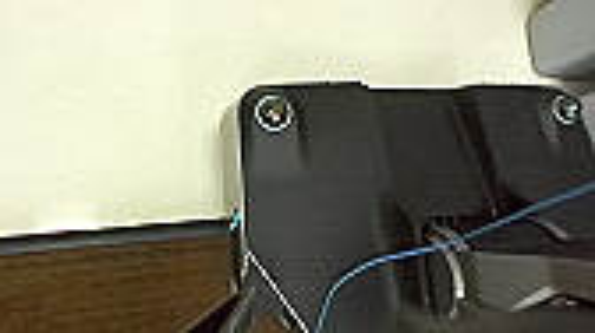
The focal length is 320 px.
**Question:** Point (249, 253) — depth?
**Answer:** 422 millimeters

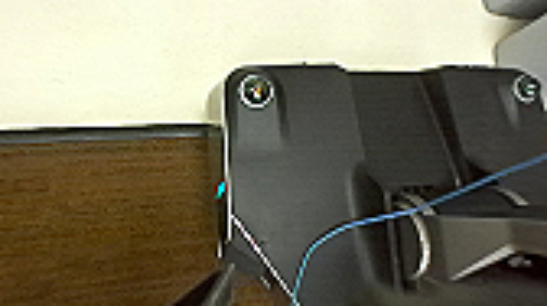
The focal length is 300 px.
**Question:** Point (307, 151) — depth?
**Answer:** 470 millimeters

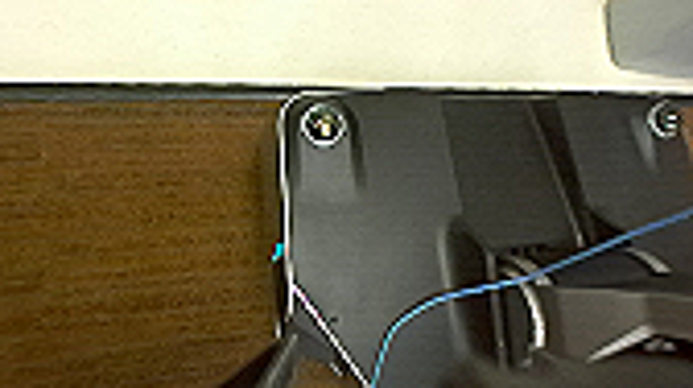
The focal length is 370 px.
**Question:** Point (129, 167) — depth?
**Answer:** 688 millimeters

